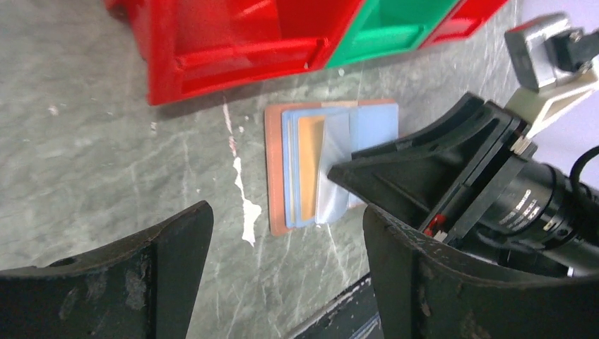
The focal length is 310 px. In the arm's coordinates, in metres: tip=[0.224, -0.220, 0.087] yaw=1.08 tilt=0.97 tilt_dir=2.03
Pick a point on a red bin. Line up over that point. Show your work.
Red bin: pixel (223, 27)
Going straight down, the gripper lands at: (213, 181)
Offset right in the picture ~ 0.007 m
Offset up in the picture ~ 0.101 m
Picture right, in the arm's axes = (cos(yaw), sin(yaw)) = (cos(1.08), sin(1.08)) = (0.471, 0.882)
Picture up, in the arm's axes = (-sin(yaw), cos(yaw)) = (-0.882, 0.471)
Move = offset right * picture right + offset up * picture up = 0.007 * (0.471, 0.882) + 0.101 * (-0.882, 0.471) = (-0.086, 0.054) m
New position = tip + move = (0.224, -0.220) + (-0.086, 0.054) = (0.138, -0.166) m
Length of the move = sqrt((-0.086)**2 + 0.054**2) = 0.102 m
Lined up before moving (within 0.02 m)? 0.102 >= 0.02, so no
